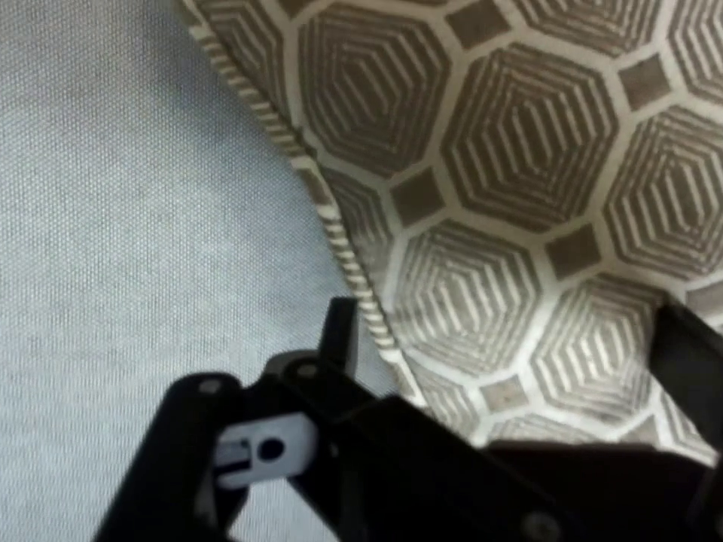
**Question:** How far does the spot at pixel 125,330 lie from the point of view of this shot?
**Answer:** It's about 213 mm away.

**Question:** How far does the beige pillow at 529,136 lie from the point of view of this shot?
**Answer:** It's about 149 mm away.

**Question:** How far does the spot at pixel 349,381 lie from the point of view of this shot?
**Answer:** It's about 113 mm away.

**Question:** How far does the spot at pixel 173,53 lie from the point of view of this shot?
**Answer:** It's about 206 mm away.

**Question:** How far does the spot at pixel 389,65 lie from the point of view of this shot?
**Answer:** It's about 150 mm away.

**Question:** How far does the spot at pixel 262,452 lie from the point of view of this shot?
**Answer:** It's about 115 mm away.

